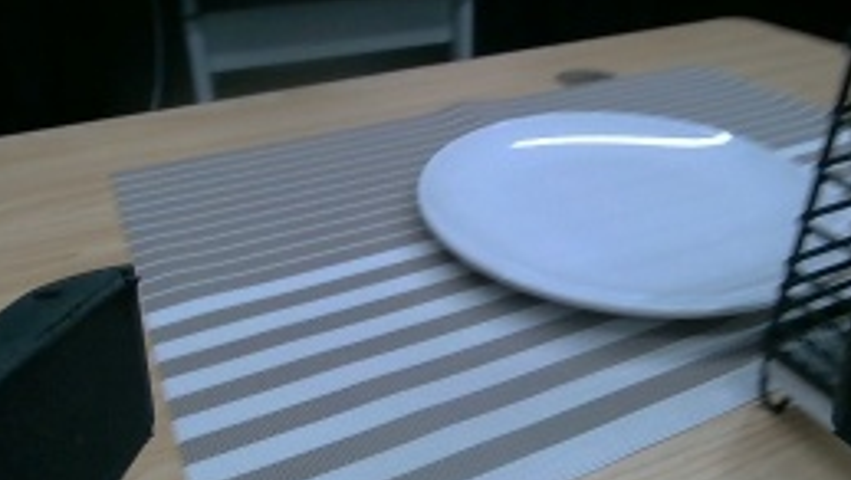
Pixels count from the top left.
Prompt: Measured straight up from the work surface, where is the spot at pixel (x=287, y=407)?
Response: It's 0 millimeters up.

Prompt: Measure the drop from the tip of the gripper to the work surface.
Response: The tips are 112 millimeters up.

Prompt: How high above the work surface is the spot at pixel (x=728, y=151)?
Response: It's 16 millimeters up.

